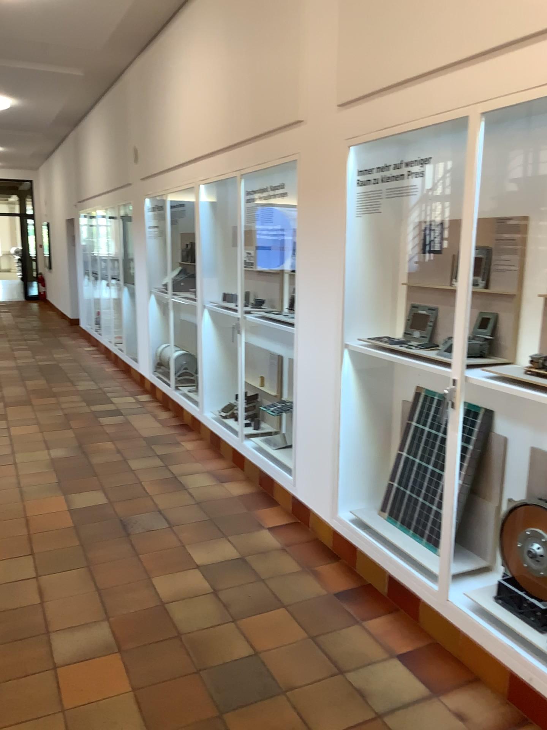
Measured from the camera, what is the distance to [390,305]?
3.27 meters

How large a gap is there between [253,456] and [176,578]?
1404mm

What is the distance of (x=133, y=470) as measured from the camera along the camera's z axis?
14.4ft

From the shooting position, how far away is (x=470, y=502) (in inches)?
111

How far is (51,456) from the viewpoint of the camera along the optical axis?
4.64 meters

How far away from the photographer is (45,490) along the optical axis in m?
4.01

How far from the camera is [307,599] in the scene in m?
2.85

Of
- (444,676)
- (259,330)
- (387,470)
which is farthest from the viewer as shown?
(259,330)

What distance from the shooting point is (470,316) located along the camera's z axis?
2557 mm

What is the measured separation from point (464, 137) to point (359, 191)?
913mm

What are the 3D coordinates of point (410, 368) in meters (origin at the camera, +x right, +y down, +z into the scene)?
(0.64, 0.05, 2.79)

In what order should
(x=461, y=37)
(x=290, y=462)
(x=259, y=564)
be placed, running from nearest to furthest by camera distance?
(x=461, y=37) < (x=259, y=564) < (x=290, y=462)

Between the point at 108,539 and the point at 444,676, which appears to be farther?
the point at 108,539

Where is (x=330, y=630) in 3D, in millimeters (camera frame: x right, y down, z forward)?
(252, 1185, 2625)

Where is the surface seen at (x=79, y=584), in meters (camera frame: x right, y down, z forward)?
(-0.93, 1.10, 2.92)

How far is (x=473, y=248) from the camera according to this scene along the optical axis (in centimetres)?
261

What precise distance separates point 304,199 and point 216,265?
1.66 m

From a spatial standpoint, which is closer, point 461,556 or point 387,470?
point 461,556

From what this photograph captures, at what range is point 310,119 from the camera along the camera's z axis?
10.5 feet

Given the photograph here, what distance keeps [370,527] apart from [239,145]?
2.61 m

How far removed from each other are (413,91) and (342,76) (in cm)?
57

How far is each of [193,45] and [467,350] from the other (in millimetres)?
3582

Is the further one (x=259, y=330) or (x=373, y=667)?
(x=259, y=330)
